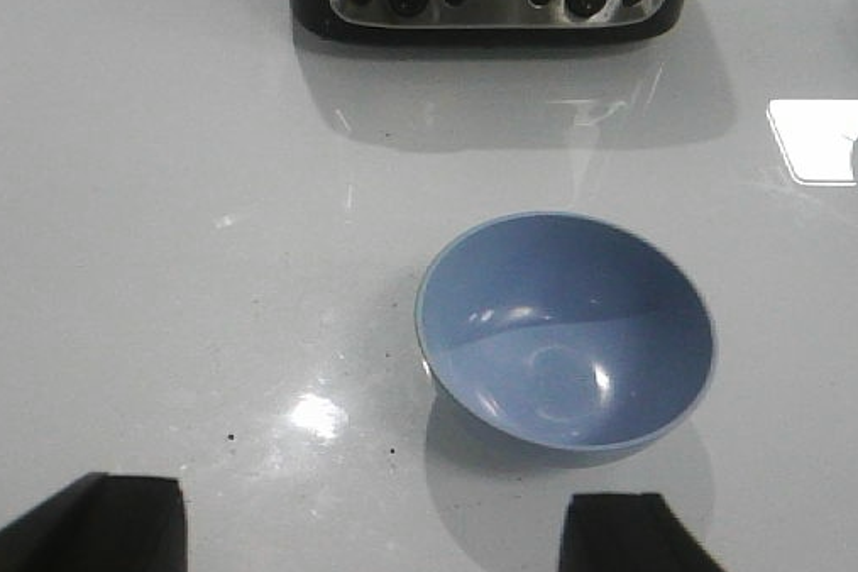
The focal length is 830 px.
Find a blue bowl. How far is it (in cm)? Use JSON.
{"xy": [561, 329], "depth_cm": 43.3}
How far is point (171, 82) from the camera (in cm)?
55.4
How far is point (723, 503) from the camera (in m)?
0.387
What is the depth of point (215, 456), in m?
0.395
